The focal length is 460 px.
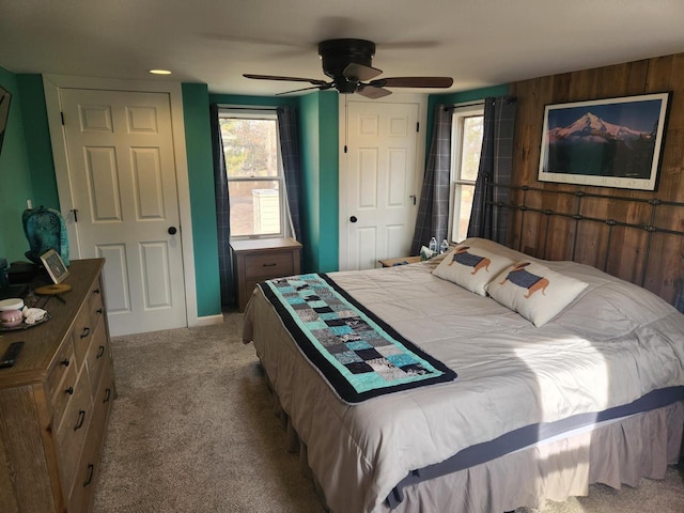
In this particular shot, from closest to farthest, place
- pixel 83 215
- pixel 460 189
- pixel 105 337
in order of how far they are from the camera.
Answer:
pixel 105 337 < pixel 83 215 < pixel 460 189

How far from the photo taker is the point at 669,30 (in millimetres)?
2020

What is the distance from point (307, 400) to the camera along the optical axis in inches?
85.4

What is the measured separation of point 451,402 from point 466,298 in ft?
4.22

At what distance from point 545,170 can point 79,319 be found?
3.11 m

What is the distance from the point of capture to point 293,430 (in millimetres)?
2514

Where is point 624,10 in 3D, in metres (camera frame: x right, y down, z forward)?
(1.08, -0.94, 1.75)

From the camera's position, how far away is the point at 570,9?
5.73ft

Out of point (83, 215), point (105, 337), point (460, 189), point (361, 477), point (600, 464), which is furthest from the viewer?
point (460, 189)

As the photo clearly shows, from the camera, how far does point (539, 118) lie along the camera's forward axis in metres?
3.38

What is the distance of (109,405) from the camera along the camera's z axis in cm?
285

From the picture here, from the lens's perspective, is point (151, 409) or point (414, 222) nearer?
point (151, 409)

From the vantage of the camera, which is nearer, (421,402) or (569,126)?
(421,402)

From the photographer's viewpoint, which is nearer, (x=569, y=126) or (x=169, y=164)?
(x=569, y=126)

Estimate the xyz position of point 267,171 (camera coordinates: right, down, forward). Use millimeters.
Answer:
(-802, -917, 4926)

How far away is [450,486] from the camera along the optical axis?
1846 millimetres

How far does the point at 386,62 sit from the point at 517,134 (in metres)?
1.36

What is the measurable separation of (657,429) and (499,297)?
3.43 ft

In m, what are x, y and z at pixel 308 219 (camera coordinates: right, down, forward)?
(-0.36, -0.39, 4.89)

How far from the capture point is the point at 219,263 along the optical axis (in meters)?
4.68

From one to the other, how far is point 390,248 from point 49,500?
3822mm

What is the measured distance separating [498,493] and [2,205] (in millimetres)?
3205

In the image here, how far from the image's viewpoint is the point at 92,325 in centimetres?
245
